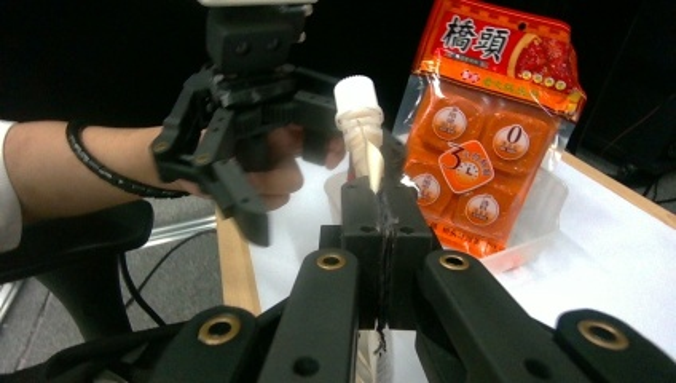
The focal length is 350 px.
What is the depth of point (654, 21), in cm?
112.5
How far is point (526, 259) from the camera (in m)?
0.383
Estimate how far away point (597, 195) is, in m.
0.481
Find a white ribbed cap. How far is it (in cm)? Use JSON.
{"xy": [353, 91], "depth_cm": 13.4}
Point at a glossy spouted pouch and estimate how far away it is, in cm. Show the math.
Location: (491, 109)
Edges: (401, 104), (554, 149)
Size in pixels = √((554 - 401)² + (149 - 104)²) = 159 px
True size ≈ 17.2 cm
Distance from the camera = focal length · true size / size in pixels = 350 · 17.2 / 159 = 37.9 cm
